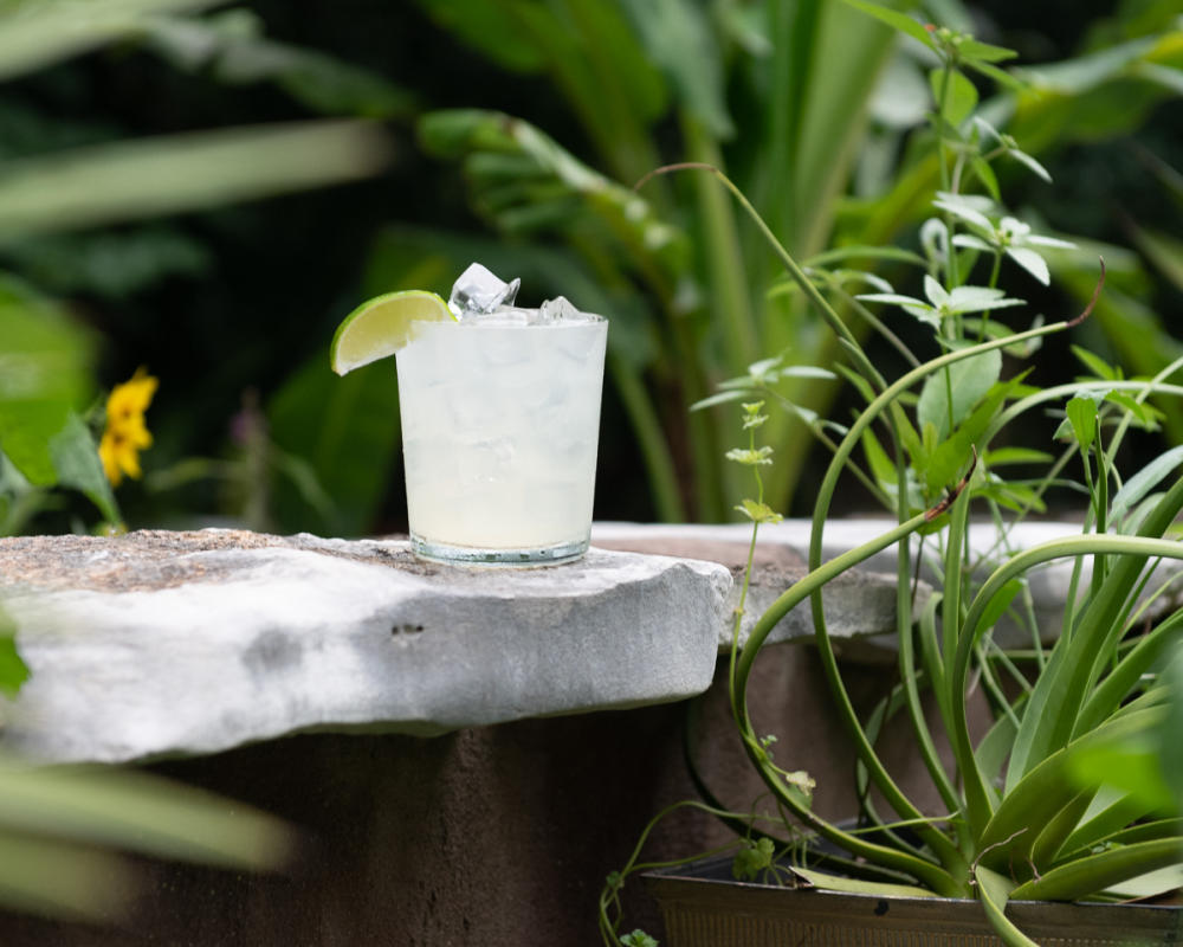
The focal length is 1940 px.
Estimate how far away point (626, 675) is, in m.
0.708
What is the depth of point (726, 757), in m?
0.943
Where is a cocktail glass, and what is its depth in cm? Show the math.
Position in the image: (503, 433)
Edges: (486, 564), (515, 287)
Span in the image = √((515 - 486)² + (564 - 287)²) = 279 px
Real span ≈ 10.5 cm
Distance from the camera = focal length × real span / span in the image = 1940 × 10.5 / 279 = 73.0 cm
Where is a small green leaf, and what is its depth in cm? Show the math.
Position in the image: (858, 884)
Edges: (793, 873), (935, 896)
Span in the image = √((935 - 793)² + (896 - 873)²) = 144 px
Real span ≈ 5.7 cm
Distance from the camera = focal length × real span / span in the image = 1940 × 5.7 / 144 = 76.8 cm
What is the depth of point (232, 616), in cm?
62.3
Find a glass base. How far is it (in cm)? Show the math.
Position in the image: (498, 554)
Edges: (411, 549), (581, 554)
Span in the image = √((581 - 411)² + (554 - 549)²) = 170 px
Real span ≈ 6.5 cm
Distance from the camera = focal length × real span / span in the image = 1940 × 6.5 / 170 = 74.2 cm
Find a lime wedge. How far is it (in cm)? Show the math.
Position in the image: (382, 327)
Edges: (329, 358), (438, 296)
Span in the image = √((438 - 329)² + (358 - 296)²) = 125 px
Real span ≈ 4.8 cm
Distance from the camera = focal length × real span / span in the image = 1940 × 4.8 / 125 = 74.5 cm
